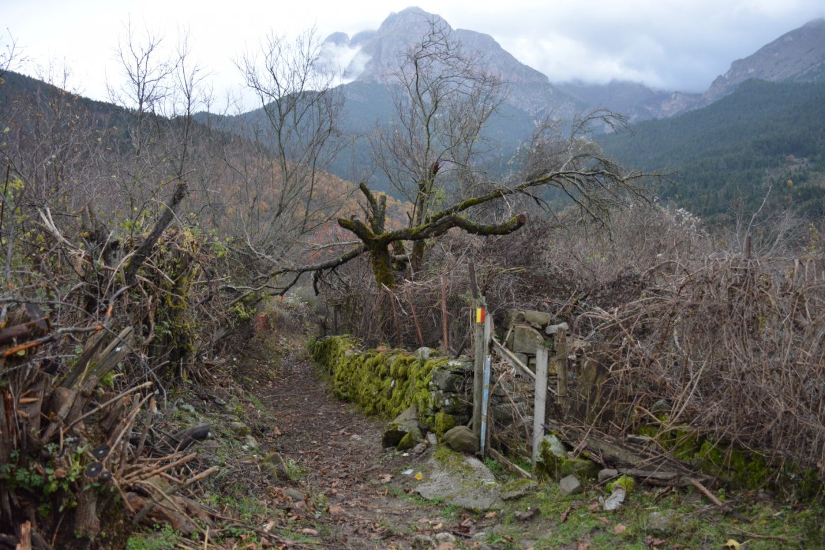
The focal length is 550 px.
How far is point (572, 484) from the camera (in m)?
5.19
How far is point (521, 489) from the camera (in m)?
5.56
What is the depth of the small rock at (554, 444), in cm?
570.3
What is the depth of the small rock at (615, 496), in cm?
476.6
